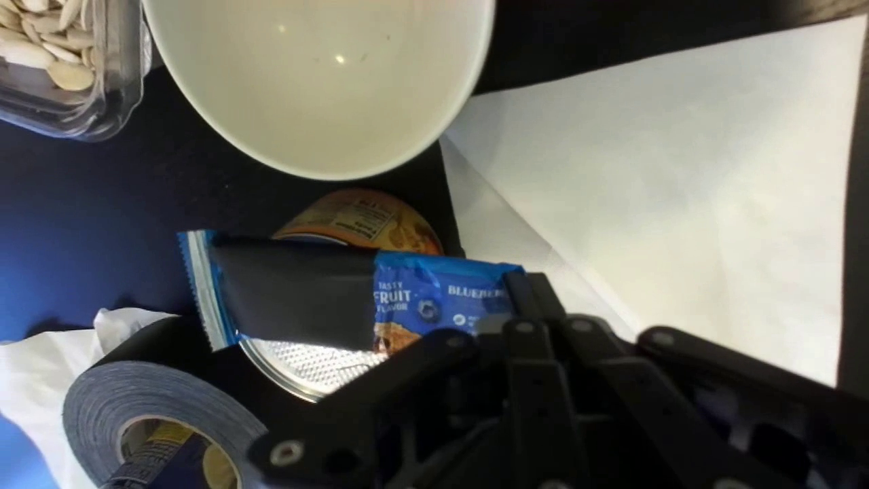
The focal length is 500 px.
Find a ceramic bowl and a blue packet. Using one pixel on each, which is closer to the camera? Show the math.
Ceramic bowl: at (326, 88), depth: about 20.4 cm
Blue packet: at (345, 294), depth: about 17.7 cm
Depths: 17.7 < 20.4
Closer to the camera: blue packet
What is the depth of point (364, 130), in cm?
19.0
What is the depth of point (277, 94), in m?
0.19
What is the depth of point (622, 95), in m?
0.20
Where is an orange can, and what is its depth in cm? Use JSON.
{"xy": [367, 218], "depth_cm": 21.4}
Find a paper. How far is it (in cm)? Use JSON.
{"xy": [678, 190], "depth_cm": 21.6}
